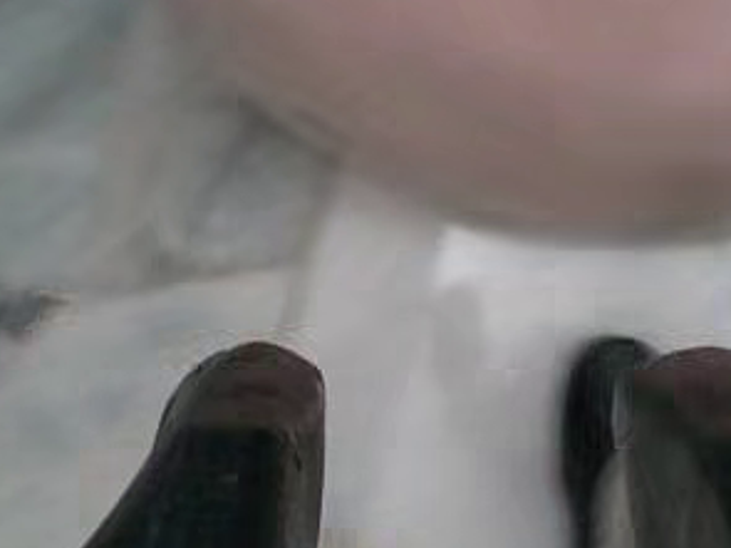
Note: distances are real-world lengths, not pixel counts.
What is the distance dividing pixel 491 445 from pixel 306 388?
557mm

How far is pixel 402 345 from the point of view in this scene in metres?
0.64

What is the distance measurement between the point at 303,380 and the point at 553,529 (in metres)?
0.57

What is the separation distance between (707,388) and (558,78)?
0.33 m

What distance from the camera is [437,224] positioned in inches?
25.28

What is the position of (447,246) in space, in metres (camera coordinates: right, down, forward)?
(0.052, -0.017, 0.640)

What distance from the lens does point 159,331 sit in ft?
2.14

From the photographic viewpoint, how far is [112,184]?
0.66 metres

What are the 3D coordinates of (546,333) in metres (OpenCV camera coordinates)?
(0.115, 0.038, 0.633)

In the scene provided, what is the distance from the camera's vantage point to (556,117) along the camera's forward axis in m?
0.42

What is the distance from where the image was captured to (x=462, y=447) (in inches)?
24.95

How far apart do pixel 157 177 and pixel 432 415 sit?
236 mm

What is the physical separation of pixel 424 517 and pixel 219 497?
22.95 inches

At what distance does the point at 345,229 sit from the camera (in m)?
0.65

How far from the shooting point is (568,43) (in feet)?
1.25

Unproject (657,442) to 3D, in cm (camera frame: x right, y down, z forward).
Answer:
(2.6, 1.5, 8.9)

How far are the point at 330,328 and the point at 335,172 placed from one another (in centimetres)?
10.1

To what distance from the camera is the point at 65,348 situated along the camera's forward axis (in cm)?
65.6
